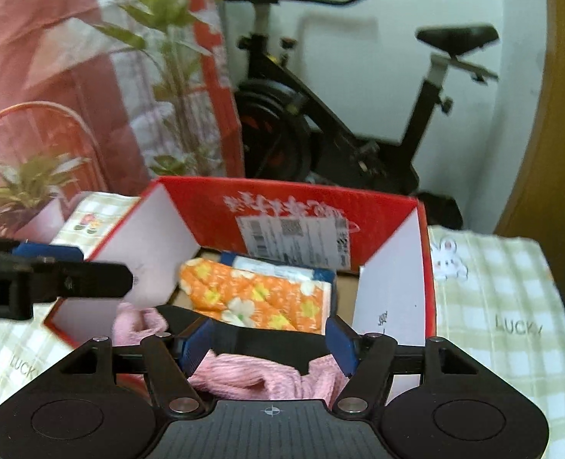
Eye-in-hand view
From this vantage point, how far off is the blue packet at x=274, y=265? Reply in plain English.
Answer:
I'd estimate 31.0 cm.
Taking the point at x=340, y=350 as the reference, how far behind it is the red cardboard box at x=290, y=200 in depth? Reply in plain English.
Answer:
My estimate is 20.2 cm.
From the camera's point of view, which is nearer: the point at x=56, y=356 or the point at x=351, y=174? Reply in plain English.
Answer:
Closer: the point at x=56, y=356
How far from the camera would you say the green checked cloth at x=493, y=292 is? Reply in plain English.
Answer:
The camera is 31.2 cm from the green checked cloth at x=493, y=292.
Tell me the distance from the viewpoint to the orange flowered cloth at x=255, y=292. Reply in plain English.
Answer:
28.2 cm or so.
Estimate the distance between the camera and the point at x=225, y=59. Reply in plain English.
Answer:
Roughly 81.9 cm from the viewpoint.
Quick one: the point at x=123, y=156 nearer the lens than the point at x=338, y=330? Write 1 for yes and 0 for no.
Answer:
0
